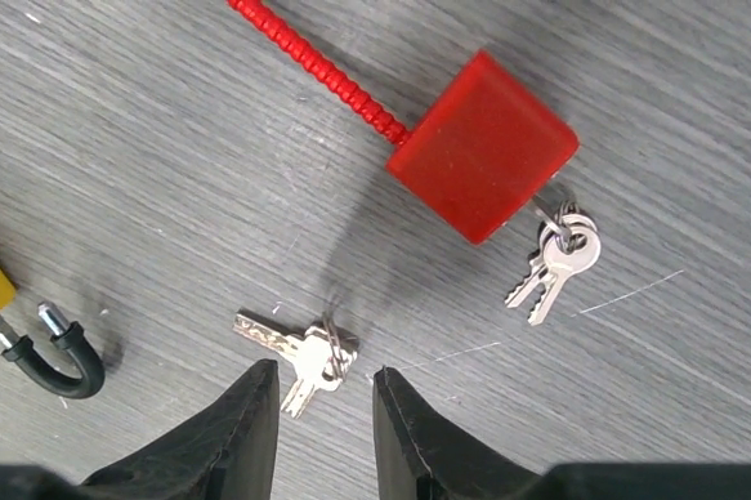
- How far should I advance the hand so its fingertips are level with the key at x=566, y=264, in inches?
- 1.0in or so.
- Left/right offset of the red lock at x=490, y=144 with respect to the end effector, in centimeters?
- It comes to 3.8cm right.
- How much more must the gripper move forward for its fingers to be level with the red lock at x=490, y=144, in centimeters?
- Close to 2.6cm.
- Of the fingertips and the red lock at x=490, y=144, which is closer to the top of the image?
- The red lock at x=490, y=144 is nearer the top of the image than the fingertips.
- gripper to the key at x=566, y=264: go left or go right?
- Going by the photo, right.
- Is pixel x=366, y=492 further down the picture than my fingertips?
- Yes.
